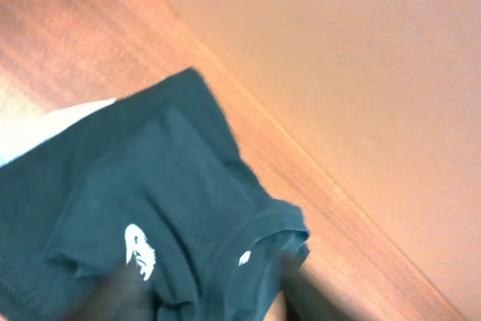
From the wrist camera view, how far is the tiny white logo at column 244, row 258 from the fingertips, in centimetres? Reply in plain English.
Roughly 16.9 cm.
What lateral offset do the fingertips have to make up to be aligned with the long dark cloth garment at column 135, row 192, in centimetres? Reply in plain English.
About 5.7 cm left.
What's the approach distance from the fingertips to the long dark cloth garment at column 135, row 192, in centimetres? Reply in plain English.
I'd say 11.6 cm.
